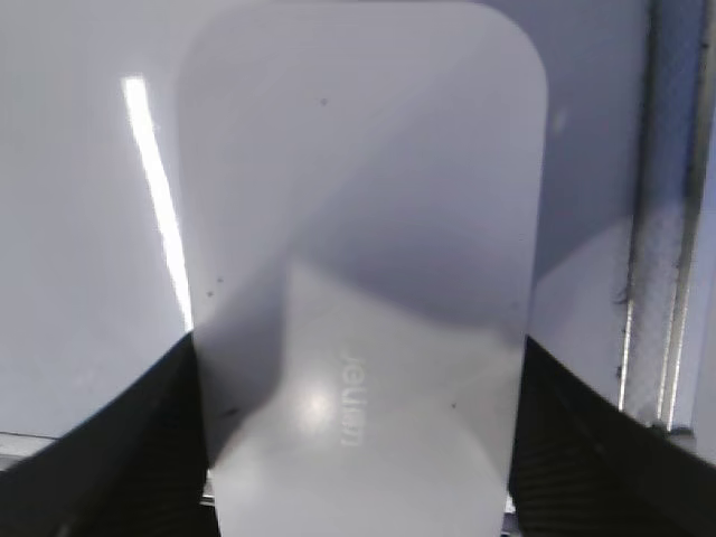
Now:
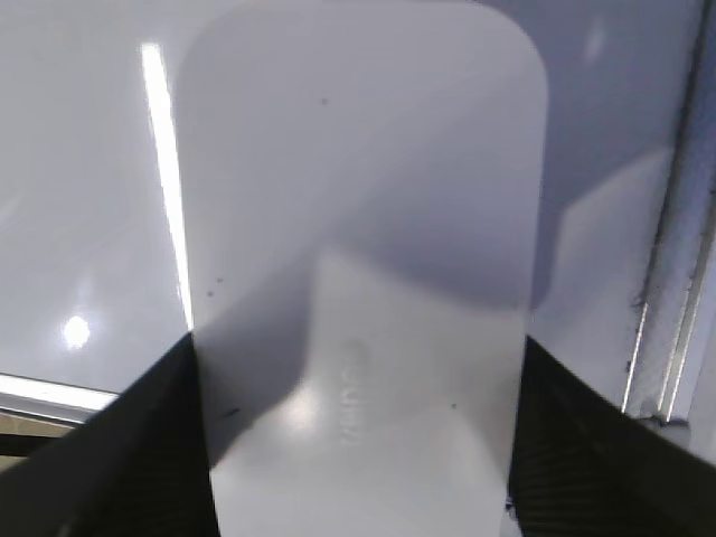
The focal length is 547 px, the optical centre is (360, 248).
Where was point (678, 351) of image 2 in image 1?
[672, 352]
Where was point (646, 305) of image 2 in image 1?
[631, 302]
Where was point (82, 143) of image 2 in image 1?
[10, 175]
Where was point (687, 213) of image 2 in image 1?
[664, 195]
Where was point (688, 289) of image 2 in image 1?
[675, 280]
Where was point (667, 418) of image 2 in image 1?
[668, 428]
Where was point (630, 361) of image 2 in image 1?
[621, 366]
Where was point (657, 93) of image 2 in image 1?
[616, 65]
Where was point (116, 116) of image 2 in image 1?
[43, 143]
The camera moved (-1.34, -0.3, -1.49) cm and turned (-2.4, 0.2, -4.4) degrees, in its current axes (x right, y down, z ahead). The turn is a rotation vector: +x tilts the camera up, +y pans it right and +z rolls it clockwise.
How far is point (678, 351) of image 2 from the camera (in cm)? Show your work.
Same point in image 1: (672, 352)
Lens distortion: small
Without the rotation = (672, 352) rotated by (2.4, -0.2, 4.4) degrees = (659, 352)
Shift in x = 659 − 678 = -19 px
Pixels from centre = 659 − 360 = 299 px
Depth = (focal length × move right − pixels from centre × move ahead) ÷ shift = (547 × (-1.34) − 299 × (-1.49)) ÷ (-19) = (-732.98 − (-445.51)) ÷ (-19) = -287.47 ÷ (-19) = 15.1 cm
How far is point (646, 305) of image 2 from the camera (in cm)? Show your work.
Same point in image 1: (631, 302)
Lens distortion: small
Without the rotation = (631, 302) rotated by (2.4, -0.2, 4.4) degrees = (624, 299)
Shift in x = 624 − 646 = -22 px
Pixels from centre = 624 − 360 = 264 px
Depth = (focal length × move right − pixels from centre × move ahead) ÷ shift = (547 × (-1.34) − 264 × (-1.49)) ÷ (-22) = (-732.98 − (-393.36)) ÷ (-22) = -339.62 ÷ (-22) = 15.4 cm
